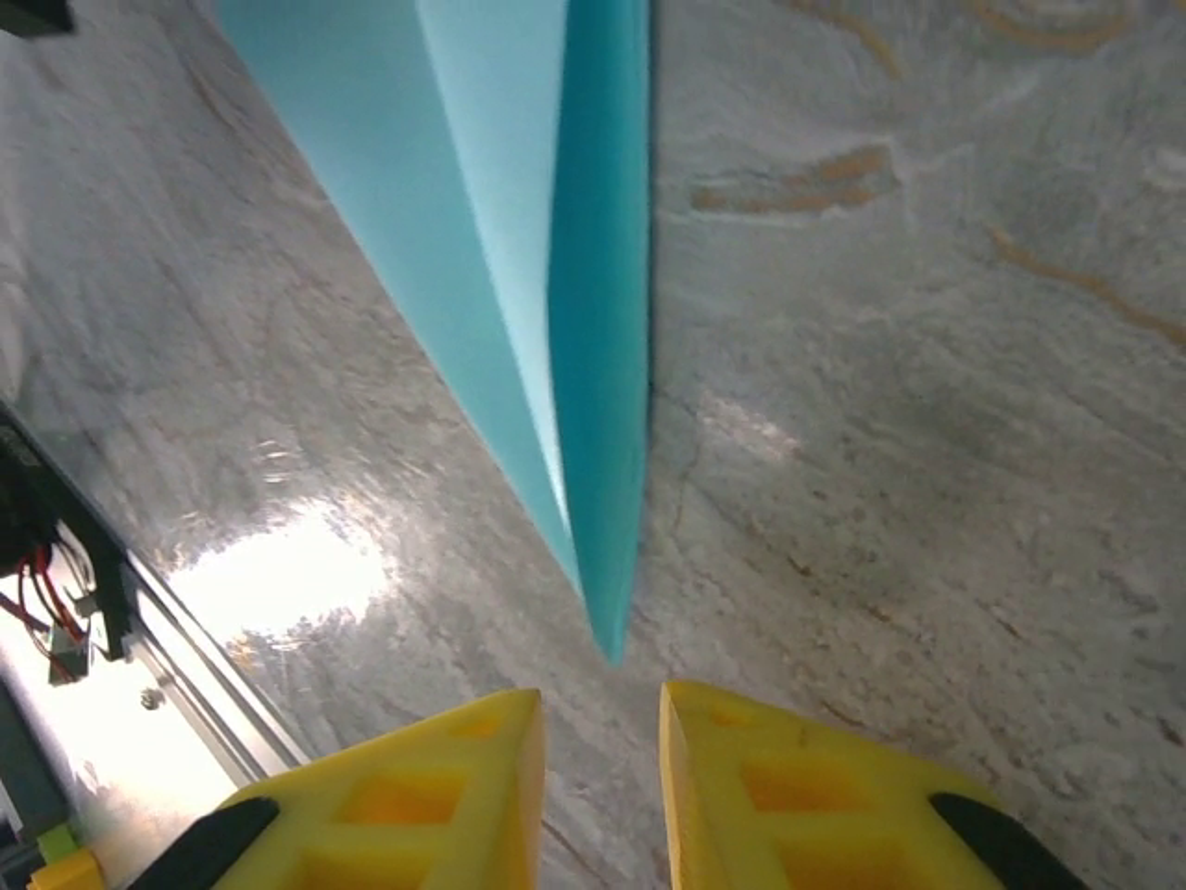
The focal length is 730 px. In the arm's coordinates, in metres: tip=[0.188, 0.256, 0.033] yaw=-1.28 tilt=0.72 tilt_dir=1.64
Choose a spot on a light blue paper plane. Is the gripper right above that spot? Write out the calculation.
Light blue paper plane: at (471, 134)
Going straight down, the gripper lands at: (693, 648)
Gap right in the picture ≈ -0.036 m
Gap up in the picture ≈ 0.074 m
Picture right, in the arm's axes = (cos(yaw), sin(yaw)) = (cos(-1.28), sin(-1.28)) = (0.287, -0.958)
Picture up, in the arm's axes = (-sin(yaw), cos(yaw)) = (0.958, 0.287)
Move = gap right · picture right + gap up · picture up = -0.036 · (0.287, -0.958) + 0.074 · (0.958, 0.287) = (0.061, 0.056) m
New position = tip + move = (0.188, 0.256) + (0.061, 0.056) = (0.249, 0.312) m
Length of the move = √(0.061² + 0.056²) = 0.083 m
Lined up (within 0.02 m)? 0.083 ≥ 0.02, so no
